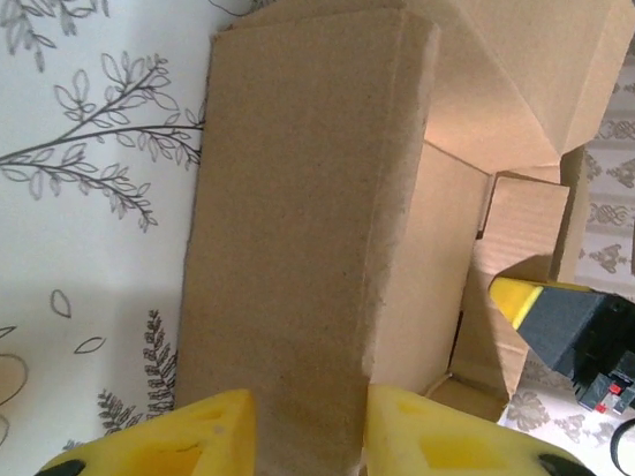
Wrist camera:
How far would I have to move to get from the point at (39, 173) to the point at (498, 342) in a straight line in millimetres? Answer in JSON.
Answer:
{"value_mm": 327}
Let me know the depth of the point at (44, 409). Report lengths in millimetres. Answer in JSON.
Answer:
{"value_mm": 89}
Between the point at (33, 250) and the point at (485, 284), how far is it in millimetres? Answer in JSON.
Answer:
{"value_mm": 317}
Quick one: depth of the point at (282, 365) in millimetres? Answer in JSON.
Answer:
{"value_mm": 96}
